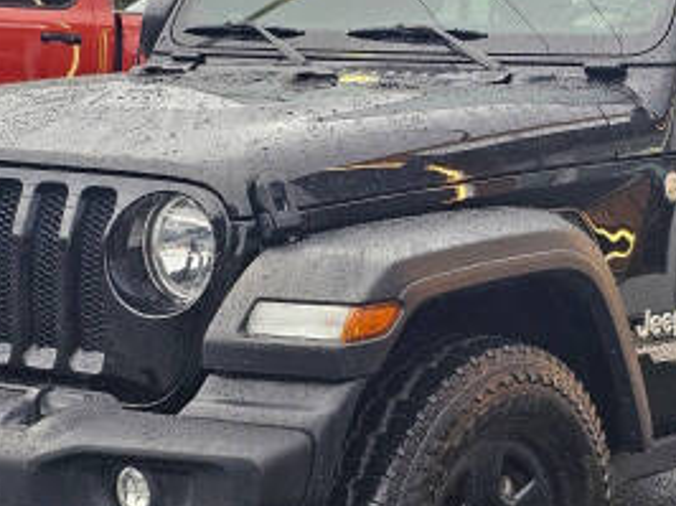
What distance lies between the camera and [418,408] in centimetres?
362

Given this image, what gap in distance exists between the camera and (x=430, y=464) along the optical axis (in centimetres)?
357

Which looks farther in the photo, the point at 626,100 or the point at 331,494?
the point at 626,100

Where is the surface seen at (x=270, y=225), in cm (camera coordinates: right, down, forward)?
(-12, -5, 353)

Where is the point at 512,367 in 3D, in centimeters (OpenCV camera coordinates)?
(33, 22, 377)

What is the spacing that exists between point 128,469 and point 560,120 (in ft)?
4.21

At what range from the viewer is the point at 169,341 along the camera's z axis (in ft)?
11.6

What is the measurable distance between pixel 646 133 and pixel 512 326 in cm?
57

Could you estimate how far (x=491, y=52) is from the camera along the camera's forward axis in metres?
4.61

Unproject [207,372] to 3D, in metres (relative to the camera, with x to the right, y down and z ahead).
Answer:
(-0.23, 0.21, 3.53)

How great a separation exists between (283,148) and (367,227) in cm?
21

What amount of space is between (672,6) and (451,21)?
53 cm

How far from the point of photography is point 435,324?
384cm

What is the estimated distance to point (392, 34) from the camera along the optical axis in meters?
4.75

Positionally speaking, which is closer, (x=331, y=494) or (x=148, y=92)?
(x=331, y=494)

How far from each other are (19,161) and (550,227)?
103 cm

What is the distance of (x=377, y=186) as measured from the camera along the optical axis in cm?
370

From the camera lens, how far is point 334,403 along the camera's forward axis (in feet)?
11.2

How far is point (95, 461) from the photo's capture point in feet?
11.1

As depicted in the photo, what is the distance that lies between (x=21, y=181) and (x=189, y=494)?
0.72m

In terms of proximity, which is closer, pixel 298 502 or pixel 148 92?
pixel 298 502
